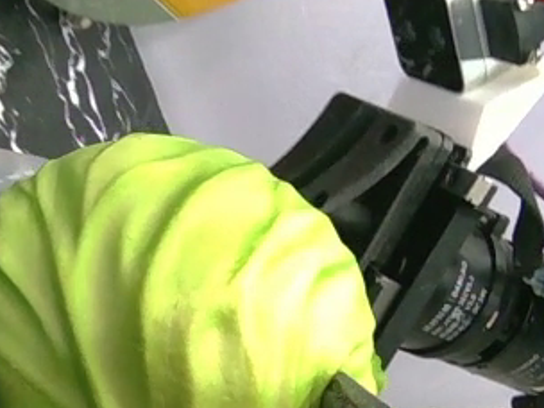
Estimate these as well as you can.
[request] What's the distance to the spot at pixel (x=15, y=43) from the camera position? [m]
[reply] 0.591
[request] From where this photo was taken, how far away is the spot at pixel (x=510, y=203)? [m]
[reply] 0.327
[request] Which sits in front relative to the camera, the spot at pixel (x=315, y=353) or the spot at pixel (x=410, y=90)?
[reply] spot at pixel (x=315, y=353)
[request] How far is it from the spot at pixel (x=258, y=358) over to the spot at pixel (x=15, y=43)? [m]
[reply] 0.529
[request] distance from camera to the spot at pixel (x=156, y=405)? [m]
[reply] 0.119
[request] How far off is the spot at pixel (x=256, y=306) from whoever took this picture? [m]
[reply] 0.126
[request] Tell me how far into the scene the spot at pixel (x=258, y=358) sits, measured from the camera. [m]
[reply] 0.124
